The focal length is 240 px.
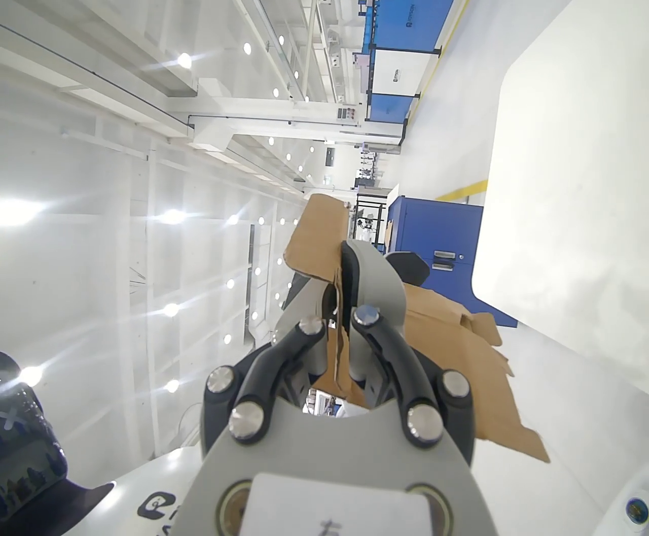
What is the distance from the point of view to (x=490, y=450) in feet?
4.253

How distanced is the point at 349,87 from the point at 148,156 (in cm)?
487.4

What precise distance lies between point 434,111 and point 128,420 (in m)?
6.360

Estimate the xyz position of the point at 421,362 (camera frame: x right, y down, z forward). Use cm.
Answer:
(3.0, 3.5, 7.9)

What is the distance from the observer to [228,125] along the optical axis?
401.2cm

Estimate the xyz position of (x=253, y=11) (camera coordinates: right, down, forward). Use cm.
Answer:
(-137.1, -429.1, 400.3)

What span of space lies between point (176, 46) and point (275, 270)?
4878 millimetres

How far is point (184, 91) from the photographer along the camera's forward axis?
3.675m

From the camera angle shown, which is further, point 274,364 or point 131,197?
point 131,197

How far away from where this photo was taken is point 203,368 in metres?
4.447

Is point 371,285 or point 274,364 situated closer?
point 274,364

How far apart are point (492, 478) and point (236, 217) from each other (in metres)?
5.447

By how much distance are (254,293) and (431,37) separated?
5.985 meters

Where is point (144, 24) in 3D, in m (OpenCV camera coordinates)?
(-2.367, -2.923, 2.745)

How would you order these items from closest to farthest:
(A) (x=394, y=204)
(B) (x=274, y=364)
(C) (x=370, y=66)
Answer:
(B) (x=274, y=364)
(A) (x=394, y=204)
(C) (x=370, y=66)

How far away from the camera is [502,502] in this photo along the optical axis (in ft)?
3.621

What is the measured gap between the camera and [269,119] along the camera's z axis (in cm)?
417.6

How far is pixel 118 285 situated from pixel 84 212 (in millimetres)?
1002

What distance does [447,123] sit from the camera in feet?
9.991

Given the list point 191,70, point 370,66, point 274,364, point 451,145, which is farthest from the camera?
point 370,66

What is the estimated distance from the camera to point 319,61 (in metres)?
5.688

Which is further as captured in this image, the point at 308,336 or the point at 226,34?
the point at 226,34

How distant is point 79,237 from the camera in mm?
2651
